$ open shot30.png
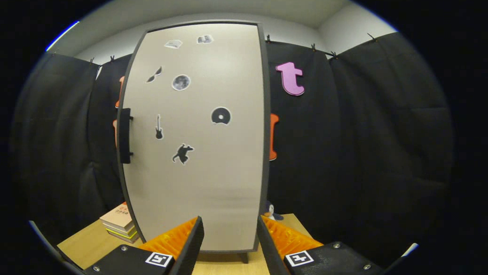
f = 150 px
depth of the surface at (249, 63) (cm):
33.6
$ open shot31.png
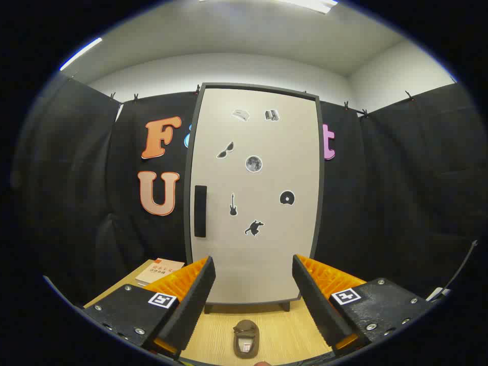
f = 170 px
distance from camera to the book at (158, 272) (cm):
53.6
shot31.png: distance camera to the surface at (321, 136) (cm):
43.2
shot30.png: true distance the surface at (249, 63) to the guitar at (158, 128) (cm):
27.2
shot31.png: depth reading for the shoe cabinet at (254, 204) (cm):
40.4
